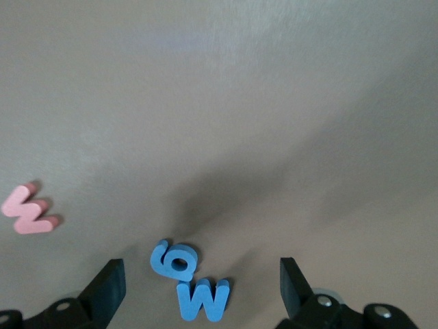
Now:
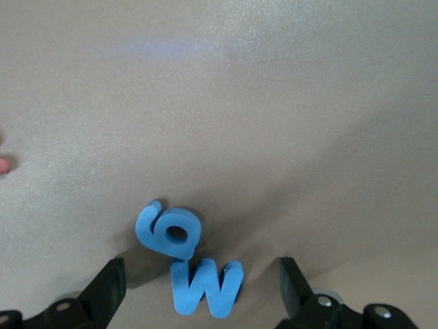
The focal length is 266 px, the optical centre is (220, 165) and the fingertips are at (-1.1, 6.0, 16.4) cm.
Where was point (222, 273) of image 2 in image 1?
[214, 289]
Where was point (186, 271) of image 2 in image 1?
[188, 290]
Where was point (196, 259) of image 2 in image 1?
[194, 280]
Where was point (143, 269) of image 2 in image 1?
[156, 289]
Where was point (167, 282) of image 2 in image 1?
[174, 297]
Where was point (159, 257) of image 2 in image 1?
[167, 280]
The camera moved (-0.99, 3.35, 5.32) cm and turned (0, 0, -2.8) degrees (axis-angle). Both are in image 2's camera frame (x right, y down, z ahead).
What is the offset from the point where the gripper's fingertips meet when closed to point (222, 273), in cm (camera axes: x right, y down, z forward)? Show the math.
In image 1: (214, 289)
Lens distortion: small
Corrected for the turn = (214, 289) rotated by (0, 0, 2.8) degrees = (208, 289)
Shift in y = 289 − 273 = 16 px
Pixels from centre = 289 − 165 = 124 px
Depth = (focal length × move down − pixels from centre × move ahead) ÷ shift = (266 × 3.35 − 124 × 5.32) ÷ 16 = (891.1 − 659.68) ÷ 16 = 231.42 ÷ 16 = 14.5 cm
Right of the camera = (x − centre x) × depth ÷ focal length = (222 − 220) × 14.5 ÷ 266 = 0.1 cm
Down from the camera = (y − centre y) × depth ÷ focal length = (273 − 165) × 14.5 ÷ 266 = 5.9 cm
From the fingertips = (right, down, depth) − fingertips = (0.1, 5.9, 14.5) − (-1.1, 6.0, 16.4) = (1.2, -0.1, -1.9) cm
Would closing now pinch that exact spot? yes
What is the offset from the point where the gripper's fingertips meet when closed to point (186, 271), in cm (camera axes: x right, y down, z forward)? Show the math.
In image 1: (188, 290)
Lens distortion: small, but there's too little parallax to triangulate reliably
Estimated depth ≈ 13.9 cm
Right of the camera = (x − centre x) × depth ÷ focal length = (186 − 220) × 13.9 ÷ 266 = -1.8 cm
Down from the camera = (y − centre y) × depth ÷ focal length = (271 − 165) × 13.9 ÷ 266 = 5.5 cm
From the fingertips = (right, down, depth) − fingertips = (-1.8, 5.5, 13.9) − (-1.1, 6.0, 16.4) = (-0.7, -0.5, -2.5) cm
Would closing now pinch that exact spot? yes
